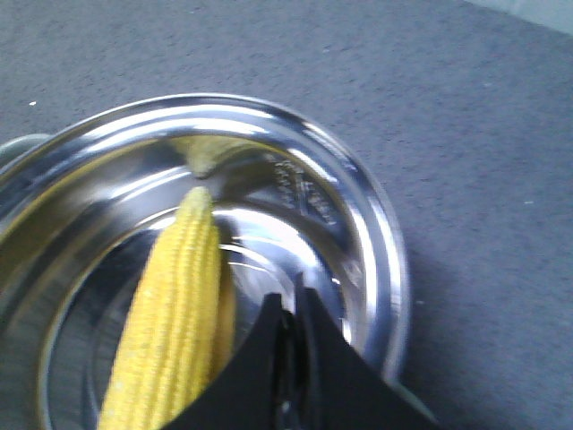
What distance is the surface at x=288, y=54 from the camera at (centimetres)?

It's about 46.5 centimetres away.

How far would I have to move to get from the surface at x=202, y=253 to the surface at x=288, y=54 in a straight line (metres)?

I get 0.290 metres.

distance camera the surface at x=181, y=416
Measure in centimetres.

Somewhere near 6.6 centimetres.

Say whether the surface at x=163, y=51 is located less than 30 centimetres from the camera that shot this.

No.

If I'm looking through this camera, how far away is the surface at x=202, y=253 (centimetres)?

24.8 centimetres or so.

